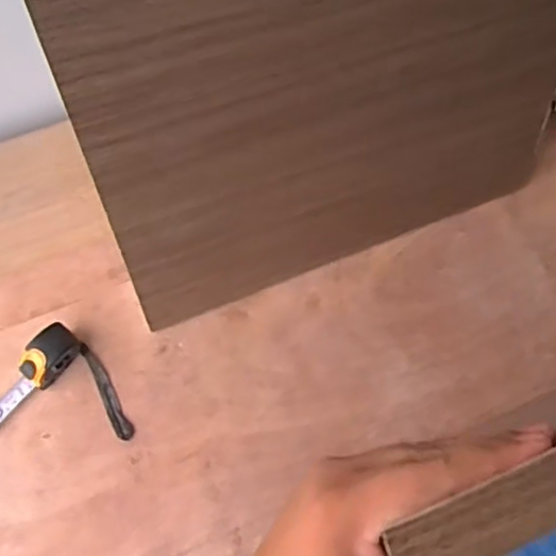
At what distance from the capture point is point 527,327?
776 millimetres

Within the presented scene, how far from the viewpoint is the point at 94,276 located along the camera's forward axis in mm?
752

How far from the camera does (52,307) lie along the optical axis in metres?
0.736

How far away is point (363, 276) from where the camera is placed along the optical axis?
0.774m

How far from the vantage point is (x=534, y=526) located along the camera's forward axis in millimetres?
267

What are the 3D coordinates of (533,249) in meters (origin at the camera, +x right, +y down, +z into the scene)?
(0.296, -0.037, 0.806)

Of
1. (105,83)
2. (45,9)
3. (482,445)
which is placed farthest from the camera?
(105,83)

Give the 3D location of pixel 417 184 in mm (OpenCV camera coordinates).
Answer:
(150, -104, 732)

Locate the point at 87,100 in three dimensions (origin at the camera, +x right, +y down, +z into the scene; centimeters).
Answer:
(-13.6, -12.7, 46.2)

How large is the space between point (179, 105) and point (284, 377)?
335mm

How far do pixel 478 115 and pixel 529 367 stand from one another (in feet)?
0.910

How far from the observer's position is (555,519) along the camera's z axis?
0.270m

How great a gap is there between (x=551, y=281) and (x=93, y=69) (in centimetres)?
58.8

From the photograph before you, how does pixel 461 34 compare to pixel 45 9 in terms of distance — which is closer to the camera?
pixel 45 9

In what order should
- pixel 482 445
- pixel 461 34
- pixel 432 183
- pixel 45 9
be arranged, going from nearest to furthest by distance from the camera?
pixel 482 445, pixel 45 9, pixel 461 34, pixel 432 183

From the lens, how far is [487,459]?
0.276 meters

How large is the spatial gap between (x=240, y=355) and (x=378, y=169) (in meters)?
0.245

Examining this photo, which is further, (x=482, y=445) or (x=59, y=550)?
(x=59, y=550)

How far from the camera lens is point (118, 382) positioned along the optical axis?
2.366 ft

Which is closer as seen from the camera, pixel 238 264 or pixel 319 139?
pixel 319 139

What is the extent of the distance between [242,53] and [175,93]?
0.196ft

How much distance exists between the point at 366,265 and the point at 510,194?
0.204 meters

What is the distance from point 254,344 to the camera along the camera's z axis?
74.1 centimetres
